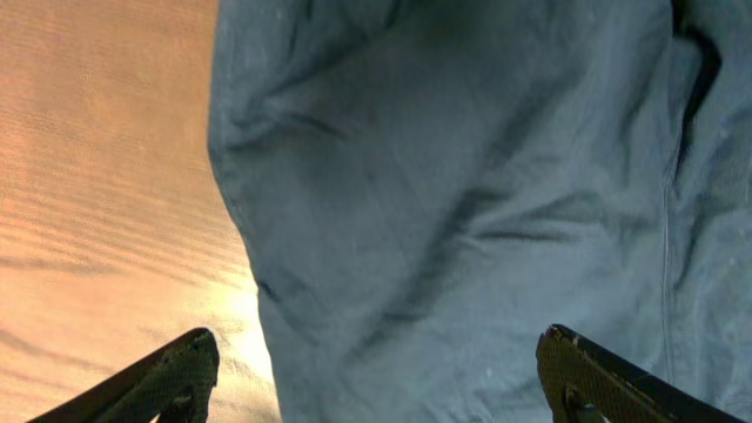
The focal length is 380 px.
Operator: How far forward must the end effector still travel before its fingertips draw even with the grey garment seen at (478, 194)? Use millimetres. Roughly is fine. Say it as you would aloud.
Robot: one hundred sixty-two millimetres
Operator: Figure out whether the grey garment lies left or right of the hand.
Robot: right
